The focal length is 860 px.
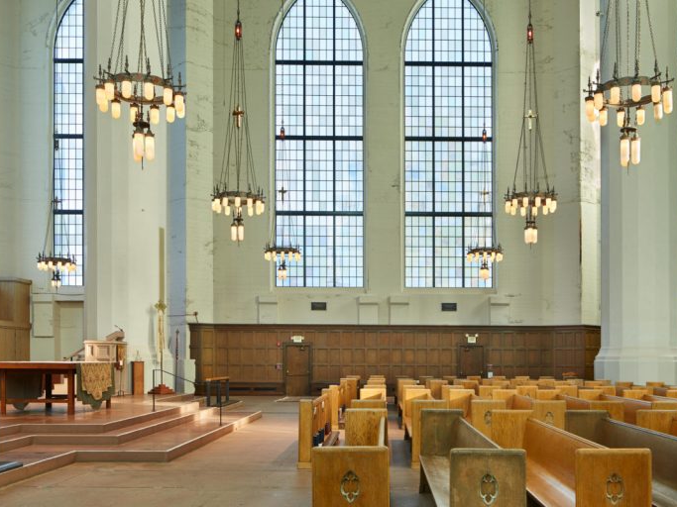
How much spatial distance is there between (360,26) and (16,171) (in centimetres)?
1106

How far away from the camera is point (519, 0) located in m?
25.8

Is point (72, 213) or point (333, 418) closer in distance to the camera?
point (333, 418)

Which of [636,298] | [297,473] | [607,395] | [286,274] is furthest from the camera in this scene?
[286,274]

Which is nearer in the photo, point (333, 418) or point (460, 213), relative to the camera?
point (333, 418)

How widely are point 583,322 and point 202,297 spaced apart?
424 inches

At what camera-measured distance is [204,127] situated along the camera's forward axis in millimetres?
24695

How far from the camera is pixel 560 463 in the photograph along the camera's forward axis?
5.66m

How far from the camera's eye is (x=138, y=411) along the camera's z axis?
13234 millimetres

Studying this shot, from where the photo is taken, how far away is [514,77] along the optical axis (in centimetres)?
2567

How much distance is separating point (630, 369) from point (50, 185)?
57.2ft

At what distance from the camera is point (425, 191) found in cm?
2606

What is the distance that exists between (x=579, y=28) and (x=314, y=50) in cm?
791

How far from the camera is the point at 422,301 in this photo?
25367mm

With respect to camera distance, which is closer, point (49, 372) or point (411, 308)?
point (49, 372)

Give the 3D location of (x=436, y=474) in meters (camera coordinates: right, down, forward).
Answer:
(0.72, 1.62, 6.25)

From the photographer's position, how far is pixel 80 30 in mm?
26361

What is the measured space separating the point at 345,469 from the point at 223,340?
69.4 feet

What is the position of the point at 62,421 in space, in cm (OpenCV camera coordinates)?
(-356, 218, 1135)

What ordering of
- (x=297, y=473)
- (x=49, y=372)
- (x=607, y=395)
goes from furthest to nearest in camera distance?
(x=49, y=372) > (x=607, y=395) > (x=297, y=473)

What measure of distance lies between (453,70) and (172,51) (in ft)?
27.5

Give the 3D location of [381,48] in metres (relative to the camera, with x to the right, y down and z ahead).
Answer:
(1.29, -6.20, 25.87)

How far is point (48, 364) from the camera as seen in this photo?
40.6ft
